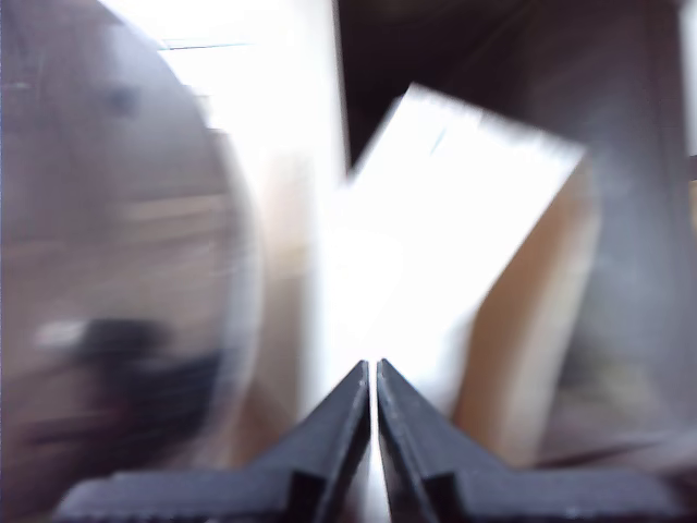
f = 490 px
Prompt: how far behind pixel [154, 490], depth-wise, is pixel [343, 420]? Report lengths in cm.
Response: Roughly 4.1 cm farther from the camera.

Prompt: Estimate the camera's range to pixel [545, 486]. Report lengths in cm.
Response: The camera is 5.5 cm from pixel [545, 486].

Prompt: Which of the two, pixel [442, 495] or pixel [342, 486], is further from the camera?
Response: I'd go with pixel [342, 486].

